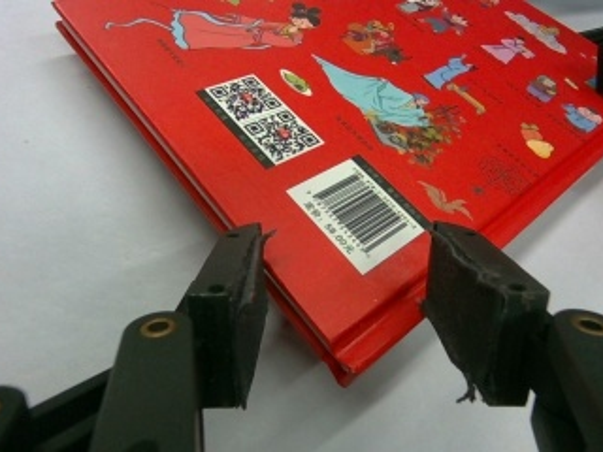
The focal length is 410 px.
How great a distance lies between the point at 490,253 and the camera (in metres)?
0.08

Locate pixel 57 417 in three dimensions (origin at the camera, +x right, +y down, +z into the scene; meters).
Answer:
(-0.035, 0.028, 0.060)

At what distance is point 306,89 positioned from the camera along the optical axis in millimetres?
150

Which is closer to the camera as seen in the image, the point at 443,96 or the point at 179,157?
the point at 179,157

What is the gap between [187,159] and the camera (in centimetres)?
10.9

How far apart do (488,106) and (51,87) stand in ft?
0.59

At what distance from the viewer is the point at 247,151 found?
117 mm

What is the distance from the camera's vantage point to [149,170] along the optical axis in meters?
0.15

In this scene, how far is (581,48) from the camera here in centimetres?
22.3

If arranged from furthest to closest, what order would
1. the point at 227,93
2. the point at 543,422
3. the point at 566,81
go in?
the point at 566,81, the point at 227,93, the point at 543,422

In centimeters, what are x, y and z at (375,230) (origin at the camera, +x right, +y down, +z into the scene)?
(1.9, 0.1, 10.6)

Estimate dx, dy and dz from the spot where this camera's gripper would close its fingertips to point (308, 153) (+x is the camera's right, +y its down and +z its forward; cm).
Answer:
(-1.1, -2.9, 1.0)

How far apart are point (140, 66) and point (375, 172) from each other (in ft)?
0.28

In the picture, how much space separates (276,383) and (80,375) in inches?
2.08

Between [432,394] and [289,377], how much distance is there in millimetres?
45

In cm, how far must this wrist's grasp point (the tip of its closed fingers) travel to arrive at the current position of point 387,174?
3.0

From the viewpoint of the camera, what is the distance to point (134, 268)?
0.427 feet

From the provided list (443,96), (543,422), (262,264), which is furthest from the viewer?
(443,96)

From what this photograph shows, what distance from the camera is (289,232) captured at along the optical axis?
0.10 meters

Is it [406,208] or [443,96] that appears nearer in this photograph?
[406,208]

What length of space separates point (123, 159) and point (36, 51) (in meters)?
0.07

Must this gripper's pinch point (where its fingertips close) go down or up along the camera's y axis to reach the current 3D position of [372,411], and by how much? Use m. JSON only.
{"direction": "down", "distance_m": 0.047}

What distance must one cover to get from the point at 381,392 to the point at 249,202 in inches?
2.77

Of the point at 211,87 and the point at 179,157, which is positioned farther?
the point at 211,87

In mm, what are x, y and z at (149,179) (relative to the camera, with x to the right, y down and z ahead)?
(-55, -17, 150)

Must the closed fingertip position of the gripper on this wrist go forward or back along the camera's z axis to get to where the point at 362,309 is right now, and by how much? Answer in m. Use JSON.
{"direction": "back", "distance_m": 0.021}

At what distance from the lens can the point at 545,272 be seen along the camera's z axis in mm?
163
